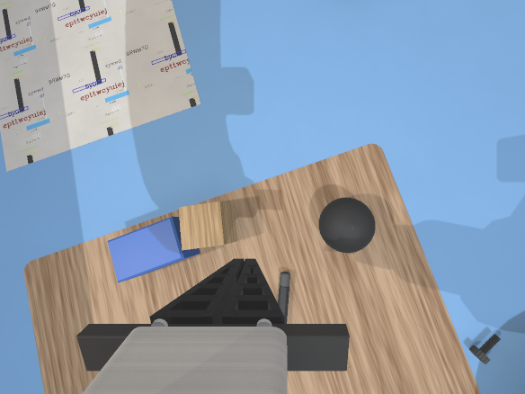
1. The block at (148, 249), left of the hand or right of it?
left
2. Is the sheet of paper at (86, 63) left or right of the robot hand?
left
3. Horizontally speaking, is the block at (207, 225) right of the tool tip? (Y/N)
N
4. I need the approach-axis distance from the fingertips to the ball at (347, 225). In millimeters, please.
about 31 mm
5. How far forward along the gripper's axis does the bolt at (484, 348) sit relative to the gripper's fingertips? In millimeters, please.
about 23 mm
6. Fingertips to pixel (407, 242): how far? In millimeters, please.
about 141 mm
